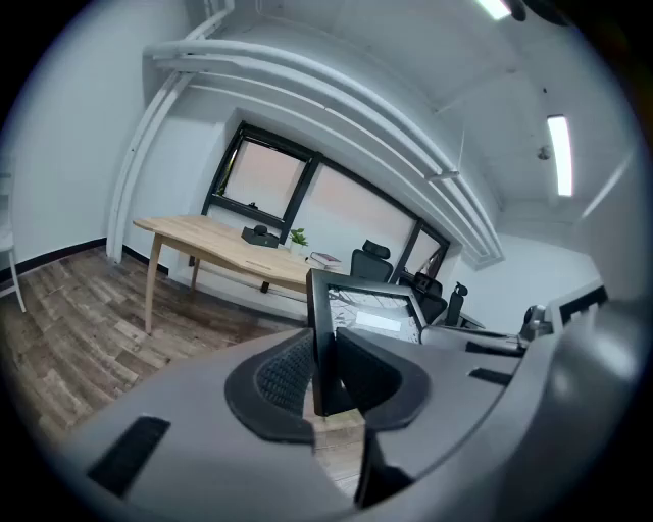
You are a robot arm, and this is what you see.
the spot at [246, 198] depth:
1.54 m
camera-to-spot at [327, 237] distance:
1.80 m
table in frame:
yes
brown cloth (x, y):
can't see any brown cloth
